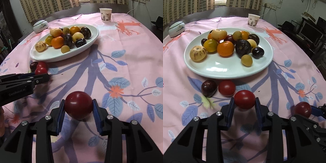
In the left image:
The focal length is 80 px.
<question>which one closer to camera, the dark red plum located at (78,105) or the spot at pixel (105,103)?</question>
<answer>dark red plum located at (78,105)</answer>
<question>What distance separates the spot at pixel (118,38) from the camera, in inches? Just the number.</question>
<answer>9.4</answer>
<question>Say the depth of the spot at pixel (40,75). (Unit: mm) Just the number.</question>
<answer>152</answer>
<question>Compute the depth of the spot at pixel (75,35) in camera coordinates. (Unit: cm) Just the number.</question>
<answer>22.9</answer>
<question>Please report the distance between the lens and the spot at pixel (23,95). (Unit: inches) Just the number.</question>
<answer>3.6</answer>
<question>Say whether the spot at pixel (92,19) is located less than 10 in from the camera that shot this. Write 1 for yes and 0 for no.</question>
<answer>0</answer>
